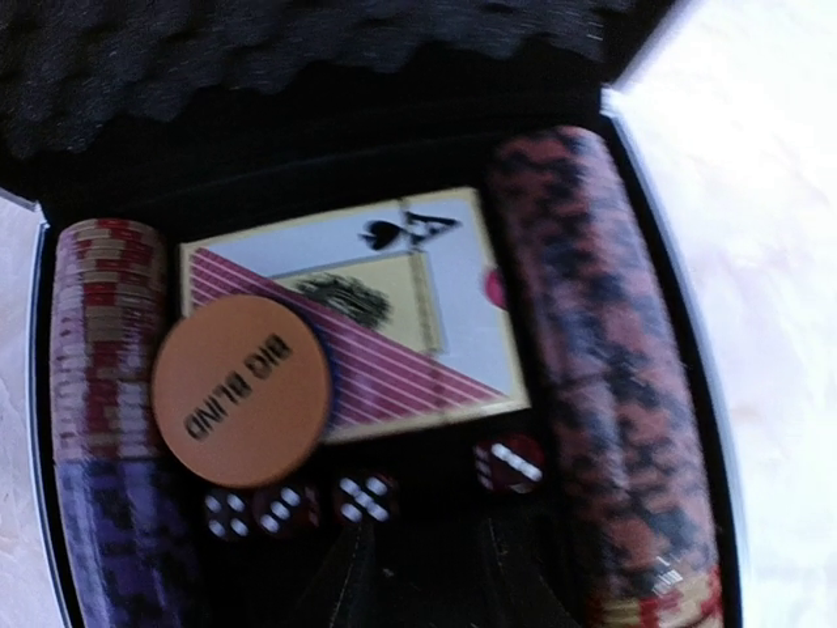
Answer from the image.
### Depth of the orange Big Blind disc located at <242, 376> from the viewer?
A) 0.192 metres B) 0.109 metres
B

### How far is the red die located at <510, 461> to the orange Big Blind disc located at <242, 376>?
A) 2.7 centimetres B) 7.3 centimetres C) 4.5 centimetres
B

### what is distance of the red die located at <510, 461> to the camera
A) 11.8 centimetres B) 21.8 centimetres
A

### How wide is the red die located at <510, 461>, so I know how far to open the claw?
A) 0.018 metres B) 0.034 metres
A

